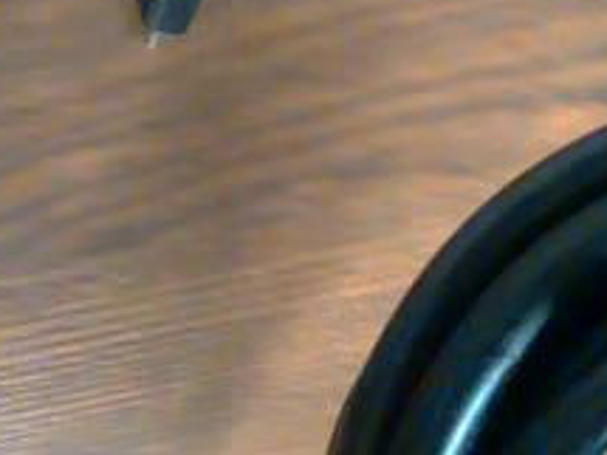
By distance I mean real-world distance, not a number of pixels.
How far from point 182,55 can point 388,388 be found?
0.122 m

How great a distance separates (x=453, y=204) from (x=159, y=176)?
6.0 cm

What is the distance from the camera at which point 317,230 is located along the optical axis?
191mm

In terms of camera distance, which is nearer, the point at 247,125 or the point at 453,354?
the point at 453,354

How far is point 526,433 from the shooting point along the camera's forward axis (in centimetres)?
7.9

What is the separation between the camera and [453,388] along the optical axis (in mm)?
79

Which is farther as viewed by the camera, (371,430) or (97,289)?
(97,289)

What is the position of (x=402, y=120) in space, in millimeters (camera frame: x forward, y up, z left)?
(189, 22, -21)

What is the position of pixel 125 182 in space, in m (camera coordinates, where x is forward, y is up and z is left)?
(0.192, 0.009, 0.035)

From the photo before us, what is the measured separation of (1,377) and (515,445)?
14.1 cm

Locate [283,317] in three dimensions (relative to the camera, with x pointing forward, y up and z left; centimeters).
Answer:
(19.2, -1.9, 0.3)

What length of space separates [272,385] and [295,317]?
0.015 m

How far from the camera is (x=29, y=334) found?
0.194 metres

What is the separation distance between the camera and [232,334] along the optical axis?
192 millimetres

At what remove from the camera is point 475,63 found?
0.188 m

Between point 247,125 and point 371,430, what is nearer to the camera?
point 371,430

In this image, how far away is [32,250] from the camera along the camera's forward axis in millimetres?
194

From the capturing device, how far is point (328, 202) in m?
0.190

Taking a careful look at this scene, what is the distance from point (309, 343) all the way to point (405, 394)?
10.9cm

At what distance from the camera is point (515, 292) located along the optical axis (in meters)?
0.080

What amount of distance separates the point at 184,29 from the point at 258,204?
0.038 m
